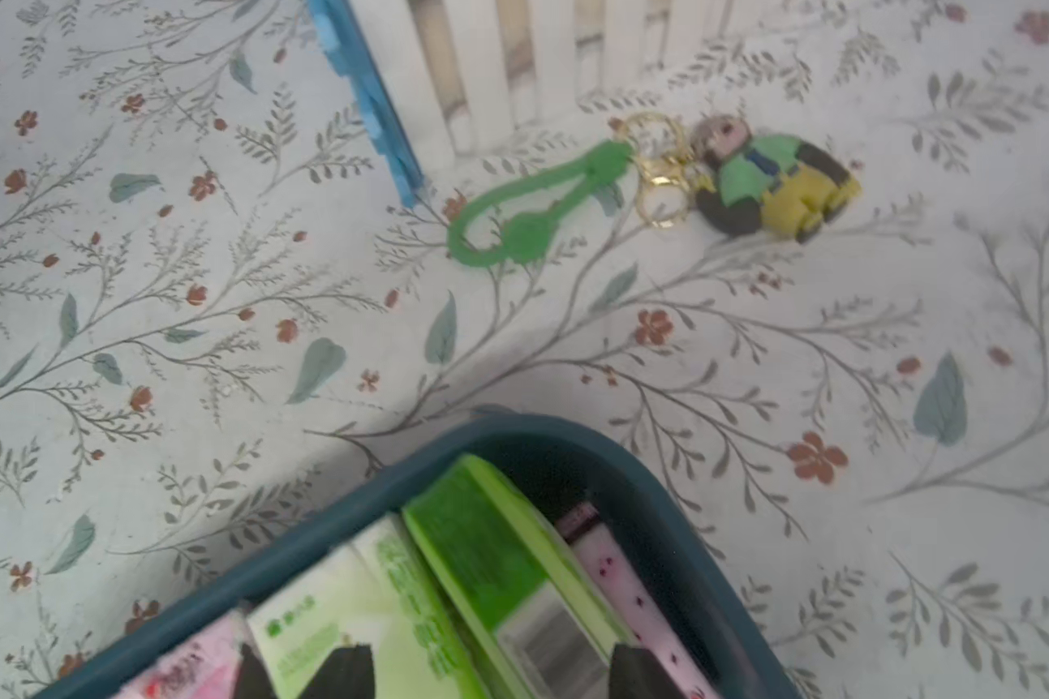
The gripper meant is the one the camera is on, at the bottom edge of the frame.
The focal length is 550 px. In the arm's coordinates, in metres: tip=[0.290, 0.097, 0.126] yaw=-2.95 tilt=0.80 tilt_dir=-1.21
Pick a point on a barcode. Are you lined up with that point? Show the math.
Barcode: pixel (563, 660)
Going straight down, the gripper lands at: (517, 654)
Offset right in the image ≈ 0.011 m
Offset up in the image ≈ 0.000 m
Image right, in the arm's axes = (cos(yaw), sin(yaw)) = (cos(-2.95), sin(-2.95)) = (-0.982, -0.190)
Image up, in the arm's axes = (-sin(yaw), cos(yaw)) = (0.190, -0.982)
Move = offset right × image right + offset up × image up = 0.011 × (-0.982, -0.190) + 0.000 × (0.190, -0.982) = (-0.011, -0.002) m
Goal = tip + move = (0.290, 0.097) + (-0.011, -0.002) = (0.279, 0.095) m
Length of the move = √((-0.011)² + (-0.002)²) = 0.011 m
Lined up (within 0.02 m)? 0.011 < 0.02, so yes
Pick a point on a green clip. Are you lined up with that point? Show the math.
Green clip: pixel (526, 221)
Going straight down, the gripper lands at: (517, 654)
Offset right in the image ≈ -0.004 m
Offset up in the image ≈ 0.158 m
Image right, in the arm's axes = (cos(yaw), sin(yaw)) = (cos(-2.95), sin(-2.95)) = (-0.982, -0.190)
Image up, in the arm's axes = (-sin(yaw), cos(yaw)) = (0.190, -0.982)
Move = offset right × image right + offset up × image up = -0.004 × (-0.982, -0.190) + 0.158 × (0.190, -0.982) = (0.034, -0.154) m
Goal = tip + move = (0.290, 0.097) + (0.034, -0.154) = (0.324, -0.057) m
Length of the move = √(0.034² + (-0.154)²) = 0.158 m
Lined up (within 0.02 m)? 0.158 ≥ 0.02, so no
